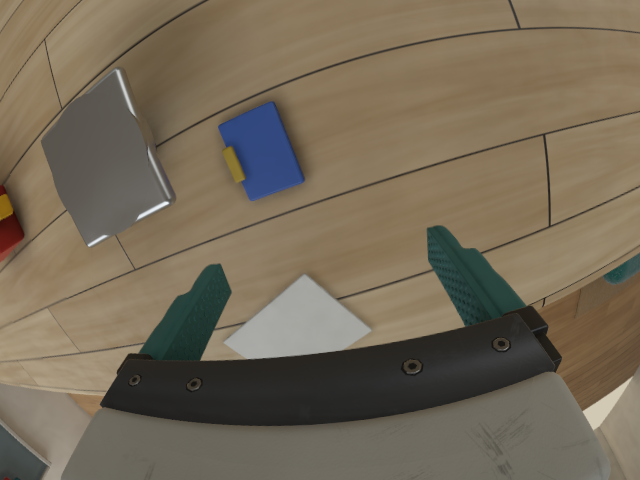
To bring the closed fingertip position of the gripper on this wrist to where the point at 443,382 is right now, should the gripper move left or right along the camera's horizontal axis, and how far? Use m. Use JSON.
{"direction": "right", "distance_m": 0.022}

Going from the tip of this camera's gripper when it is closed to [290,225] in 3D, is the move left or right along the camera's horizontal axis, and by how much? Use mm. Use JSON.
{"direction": "left", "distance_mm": 27}

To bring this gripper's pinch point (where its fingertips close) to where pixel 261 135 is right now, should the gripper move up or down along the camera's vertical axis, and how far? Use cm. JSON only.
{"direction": "up", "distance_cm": 9.2}

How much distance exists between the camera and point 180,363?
6.7 centimetres

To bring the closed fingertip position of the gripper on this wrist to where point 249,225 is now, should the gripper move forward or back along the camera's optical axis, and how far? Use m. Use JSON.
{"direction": "forward", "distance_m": 0.100}

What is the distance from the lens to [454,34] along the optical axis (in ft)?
0.578

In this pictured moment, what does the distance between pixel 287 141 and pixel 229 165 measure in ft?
0.165

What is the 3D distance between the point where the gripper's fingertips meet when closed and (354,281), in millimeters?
128

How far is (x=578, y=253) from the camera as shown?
0.254 meters

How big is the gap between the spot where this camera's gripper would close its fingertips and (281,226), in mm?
108

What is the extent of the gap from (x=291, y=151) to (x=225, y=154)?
53mm

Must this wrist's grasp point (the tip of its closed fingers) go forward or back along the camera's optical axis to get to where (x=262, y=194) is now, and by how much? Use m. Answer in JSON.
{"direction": "forward", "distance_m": 0.081}

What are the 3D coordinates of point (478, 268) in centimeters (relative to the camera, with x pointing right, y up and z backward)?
(6.0, -1.1, -9.9)

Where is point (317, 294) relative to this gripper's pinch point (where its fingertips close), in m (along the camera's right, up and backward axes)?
(-0.004, -0.041, -0.125)

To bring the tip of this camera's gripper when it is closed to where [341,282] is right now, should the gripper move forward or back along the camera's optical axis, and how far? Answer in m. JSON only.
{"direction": "forward", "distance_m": 0.122}

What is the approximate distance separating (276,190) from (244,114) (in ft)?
0.218

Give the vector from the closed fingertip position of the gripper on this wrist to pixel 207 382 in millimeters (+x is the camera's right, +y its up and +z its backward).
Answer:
(-29, -22, 92)

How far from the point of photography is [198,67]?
194 millimetres

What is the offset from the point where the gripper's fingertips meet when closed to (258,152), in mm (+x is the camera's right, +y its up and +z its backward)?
(-50, 80, -66)

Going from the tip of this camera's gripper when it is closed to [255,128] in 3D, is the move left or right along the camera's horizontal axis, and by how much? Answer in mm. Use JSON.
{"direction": "left", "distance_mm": 51}
